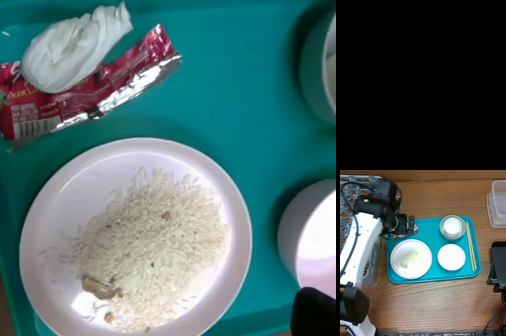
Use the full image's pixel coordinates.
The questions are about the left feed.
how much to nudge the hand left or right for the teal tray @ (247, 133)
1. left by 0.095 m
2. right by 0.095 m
2
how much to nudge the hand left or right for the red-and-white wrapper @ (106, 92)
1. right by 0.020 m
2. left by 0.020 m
2
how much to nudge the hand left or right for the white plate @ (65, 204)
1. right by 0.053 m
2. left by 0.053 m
2
